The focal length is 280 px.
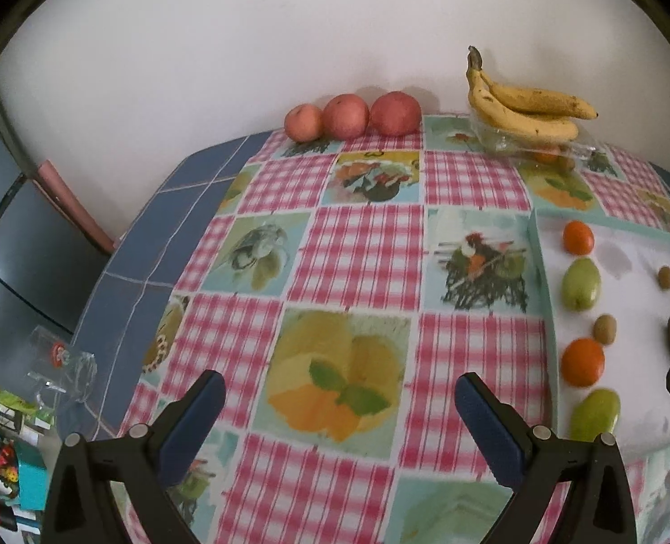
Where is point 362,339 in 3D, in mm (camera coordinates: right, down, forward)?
(22, 55, 220)

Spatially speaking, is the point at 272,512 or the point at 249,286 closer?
the point at 272,512

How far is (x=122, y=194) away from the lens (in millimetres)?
795

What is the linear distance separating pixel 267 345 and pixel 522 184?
33.4 cm

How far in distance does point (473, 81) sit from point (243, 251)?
1.214 feet

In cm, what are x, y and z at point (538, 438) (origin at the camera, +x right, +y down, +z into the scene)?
(6.0, 4.7, 5.3)

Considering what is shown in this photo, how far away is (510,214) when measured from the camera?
9.67 inches

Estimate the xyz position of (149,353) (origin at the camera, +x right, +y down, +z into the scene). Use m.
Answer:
(-0.224, 0.094, 0.267)

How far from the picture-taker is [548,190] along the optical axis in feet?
0.817

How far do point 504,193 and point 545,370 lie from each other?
7.73 inches

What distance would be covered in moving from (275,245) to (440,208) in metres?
0.187

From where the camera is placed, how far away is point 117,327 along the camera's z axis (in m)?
0.311

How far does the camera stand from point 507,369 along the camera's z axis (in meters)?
0.171

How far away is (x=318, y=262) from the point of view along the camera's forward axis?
0.278 meters

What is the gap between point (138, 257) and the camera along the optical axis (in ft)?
1.293

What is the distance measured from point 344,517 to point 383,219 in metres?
0.276

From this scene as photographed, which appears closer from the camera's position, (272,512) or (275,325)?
(272,512)

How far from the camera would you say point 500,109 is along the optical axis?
0.812 feet

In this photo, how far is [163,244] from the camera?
15.25 inches

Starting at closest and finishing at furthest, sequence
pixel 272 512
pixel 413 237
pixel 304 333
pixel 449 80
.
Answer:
pixel 272 512
pixel 304 333
pixel 413 237
pixel 449 80

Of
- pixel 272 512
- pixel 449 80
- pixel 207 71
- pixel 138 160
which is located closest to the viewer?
pixel 272 512

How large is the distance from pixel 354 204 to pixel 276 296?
13.7cm

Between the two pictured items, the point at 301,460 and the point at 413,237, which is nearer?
the point at 301,460
